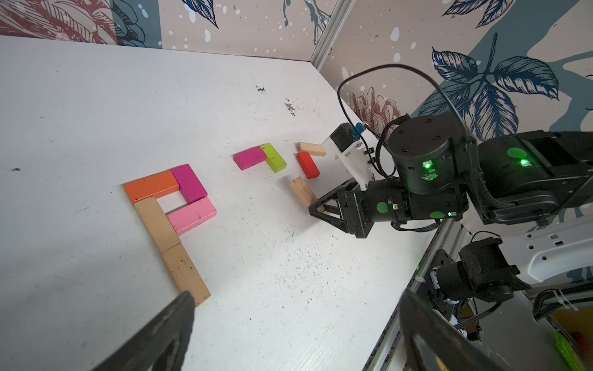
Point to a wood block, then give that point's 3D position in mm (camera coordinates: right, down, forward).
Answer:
(311, 148), at (39, -74, 507)

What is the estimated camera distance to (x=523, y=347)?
46.6cm

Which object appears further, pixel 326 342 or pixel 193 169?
pixel 193 169

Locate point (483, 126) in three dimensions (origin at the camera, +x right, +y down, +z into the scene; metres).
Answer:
(0.494, -0.135, 0.545)

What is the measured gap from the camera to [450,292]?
0.421 m

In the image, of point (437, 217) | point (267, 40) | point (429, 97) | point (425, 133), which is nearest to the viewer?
point (425, 133)

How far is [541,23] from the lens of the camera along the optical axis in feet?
1.412

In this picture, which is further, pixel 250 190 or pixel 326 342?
pixel 250 190

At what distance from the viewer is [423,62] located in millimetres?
602

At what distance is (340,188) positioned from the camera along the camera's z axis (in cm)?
30.3

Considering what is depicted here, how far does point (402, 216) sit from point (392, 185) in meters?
0.041

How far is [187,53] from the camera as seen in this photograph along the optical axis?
1.690 feet

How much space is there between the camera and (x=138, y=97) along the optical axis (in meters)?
0.384

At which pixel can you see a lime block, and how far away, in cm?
[273, 157], 43.0 cm

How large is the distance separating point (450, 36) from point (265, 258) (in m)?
0.684

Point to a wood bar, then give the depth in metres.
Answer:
(302, 191), 0.400 metres

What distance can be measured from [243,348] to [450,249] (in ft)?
1.871

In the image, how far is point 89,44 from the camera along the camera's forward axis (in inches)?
15.68

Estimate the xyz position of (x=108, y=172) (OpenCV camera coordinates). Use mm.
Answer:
(-262, -11, 292)

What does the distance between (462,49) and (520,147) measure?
0.458 metres

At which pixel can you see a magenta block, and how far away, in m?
(250, 157), 0.402 m
